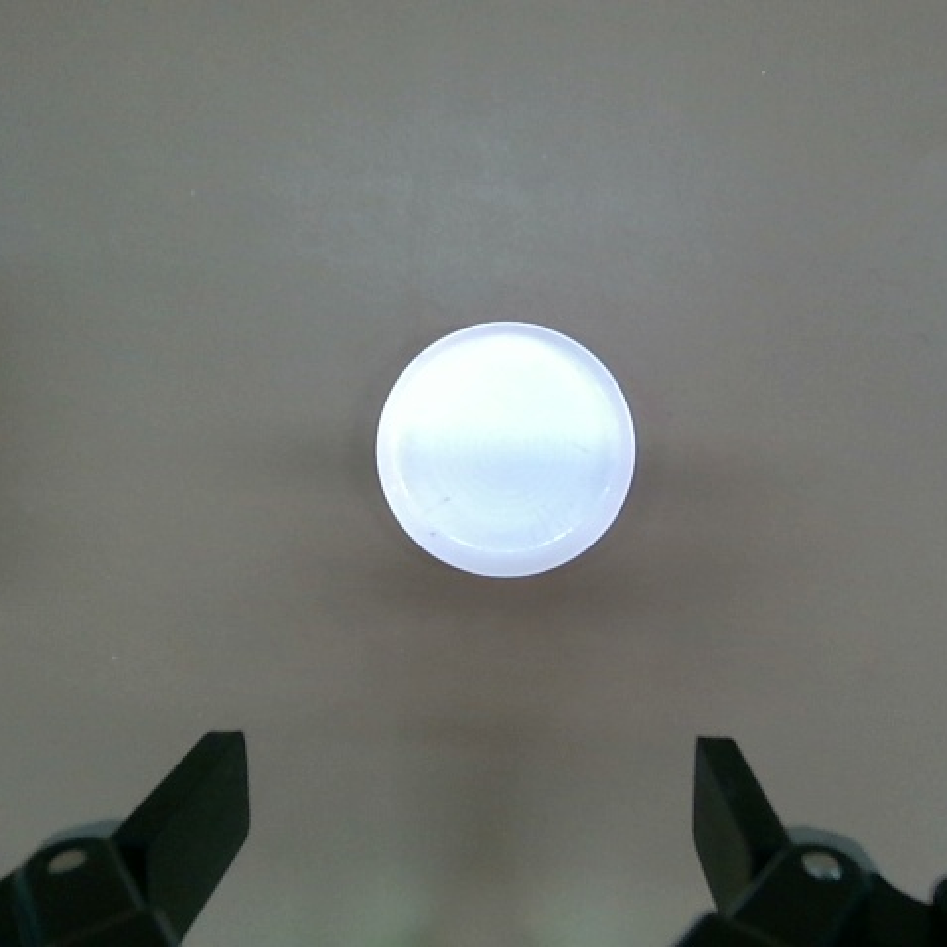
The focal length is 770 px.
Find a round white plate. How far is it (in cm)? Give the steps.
Position in the image: (504, 448)
Edges: (375, 449), (636, 449)
Size in pixels = 636 - 375 = 261 px
Real size ≈ 18.6 cm
Depth = focal length × real size / size in pixels = 770 × 18.6 / 261 = 54.9 cm
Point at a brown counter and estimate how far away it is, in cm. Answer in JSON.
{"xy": [918, 237], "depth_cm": 54.6}
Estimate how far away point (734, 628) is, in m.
0.592
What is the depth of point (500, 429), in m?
0.556
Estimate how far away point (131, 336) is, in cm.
54.0
